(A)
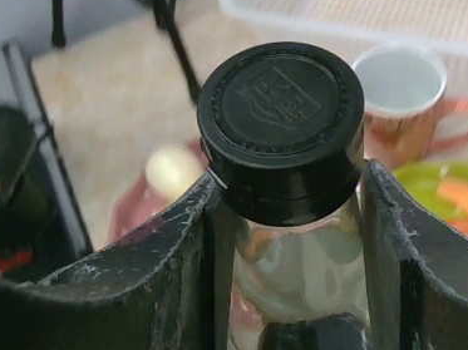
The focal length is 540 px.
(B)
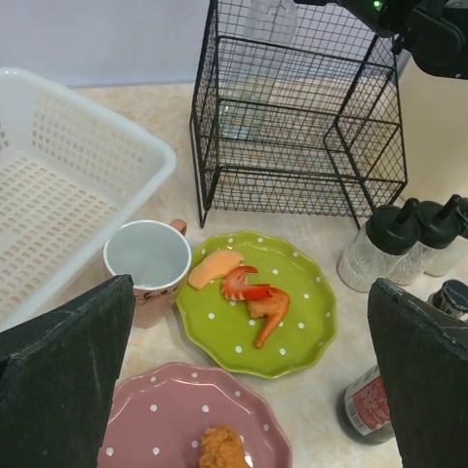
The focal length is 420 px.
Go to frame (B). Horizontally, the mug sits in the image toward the left.
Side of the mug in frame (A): right.
